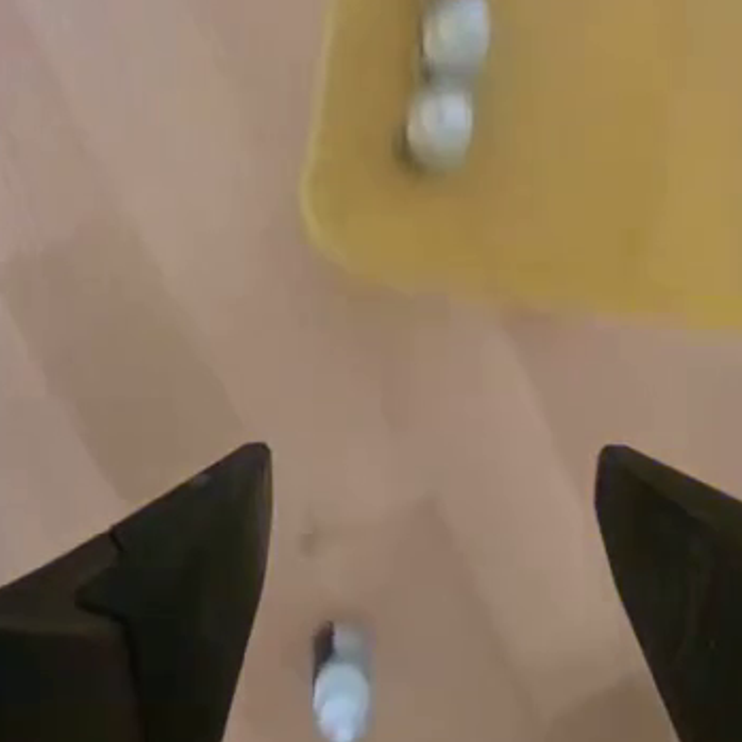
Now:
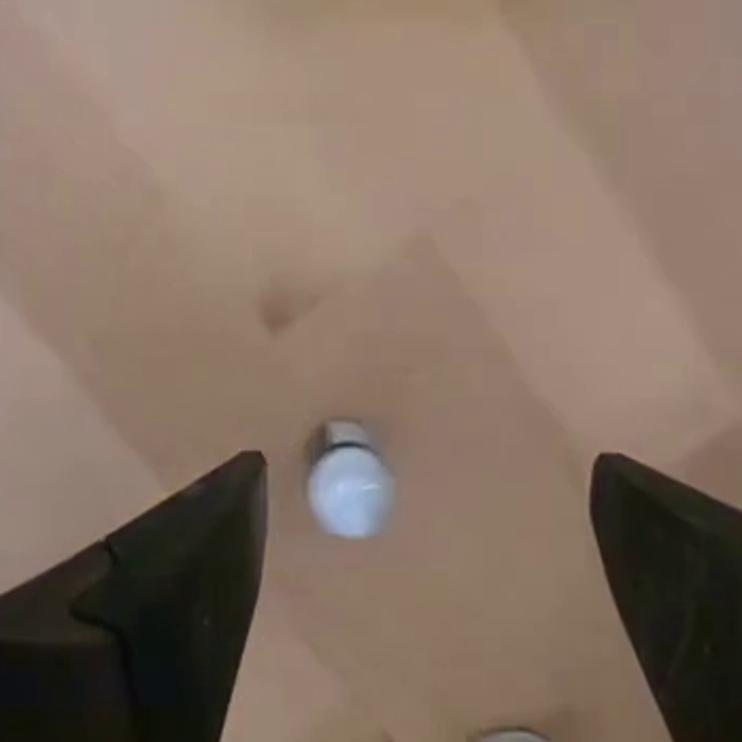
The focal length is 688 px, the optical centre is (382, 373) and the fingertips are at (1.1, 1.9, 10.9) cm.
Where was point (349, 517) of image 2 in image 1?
[342, 731]
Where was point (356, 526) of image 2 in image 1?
[346, 736]
